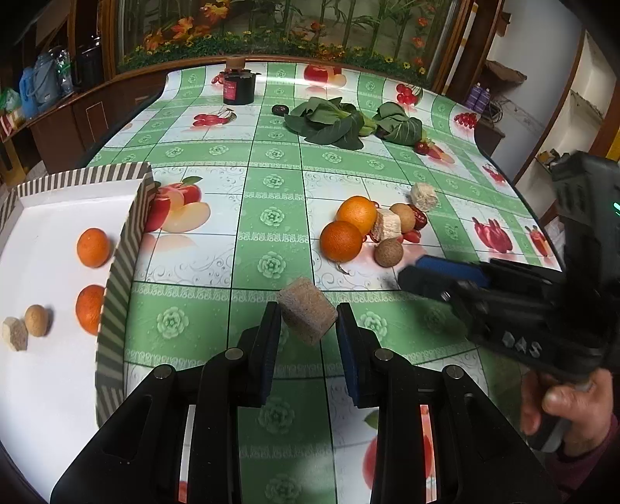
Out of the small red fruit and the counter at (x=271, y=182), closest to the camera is the counter.
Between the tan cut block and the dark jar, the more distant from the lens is the dark jar.
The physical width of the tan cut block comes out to 1 inch.
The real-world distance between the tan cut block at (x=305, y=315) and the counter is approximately 6 inches.
